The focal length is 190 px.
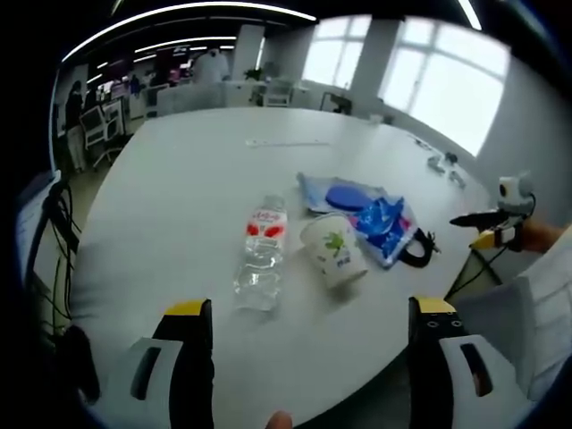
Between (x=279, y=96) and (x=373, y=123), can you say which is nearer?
(x=373, y=123)

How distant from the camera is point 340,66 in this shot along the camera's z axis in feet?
8.73

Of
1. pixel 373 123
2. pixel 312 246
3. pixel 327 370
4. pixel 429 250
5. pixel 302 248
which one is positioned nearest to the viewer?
pixel 327 370

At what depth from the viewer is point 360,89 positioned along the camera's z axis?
8.175 feet

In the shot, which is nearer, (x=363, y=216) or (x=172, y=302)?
(x=172, y=302)

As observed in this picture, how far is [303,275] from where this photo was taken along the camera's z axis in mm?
246

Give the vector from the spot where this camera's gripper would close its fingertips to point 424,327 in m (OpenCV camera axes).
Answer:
(0.060, 0.001, -0.058)

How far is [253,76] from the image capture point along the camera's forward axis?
8.792ft

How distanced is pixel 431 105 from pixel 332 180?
251.5 centimetres

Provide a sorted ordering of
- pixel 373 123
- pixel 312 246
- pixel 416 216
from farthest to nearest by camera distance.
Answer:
pixel 373 123 → pixel 416 216 → pixel 312 246

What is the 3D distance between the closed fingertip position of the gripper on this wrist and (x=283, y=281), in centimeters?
11.5

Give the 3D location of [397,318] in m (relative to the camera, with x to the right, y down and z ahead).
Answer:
(0.131, 0.138, 0.218)

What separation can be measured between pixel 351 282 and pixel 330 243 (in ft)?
0.25

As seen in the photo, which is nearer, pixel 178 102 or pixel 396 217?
pixel 396 217

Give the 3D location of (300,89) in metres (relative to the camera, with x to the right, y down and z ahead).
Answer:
(-0.054, -2.321, 2.808)

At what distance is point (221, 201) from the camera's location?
31.6 cm

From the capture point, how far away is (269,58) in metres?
3.83

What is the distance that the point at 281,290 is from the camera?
0.23 meters

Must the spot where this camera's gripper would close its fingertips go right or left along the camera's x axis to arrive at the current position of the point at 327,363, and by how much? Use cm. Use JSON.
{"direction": "right", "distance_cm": 2.9}

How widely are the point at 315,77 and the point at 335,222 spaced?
4286 mm

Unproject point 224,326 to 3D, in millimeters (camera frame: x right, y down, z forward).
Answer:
(-87, 118, 174)

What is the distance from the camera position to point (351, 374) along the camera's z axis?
157 millimetres

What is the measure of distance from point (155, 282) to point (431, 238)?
0.49m

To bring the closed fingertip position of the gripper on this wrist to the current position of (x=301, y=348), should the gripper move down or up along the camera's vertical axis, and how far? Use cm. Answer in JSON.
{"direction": "down", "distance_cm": 9.0}

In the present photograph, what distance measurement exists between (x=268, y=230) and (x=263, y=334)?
0.396ft

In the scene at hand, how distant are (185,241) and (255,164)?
0.26m

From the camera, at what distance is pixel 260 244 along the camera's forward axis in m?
0.20
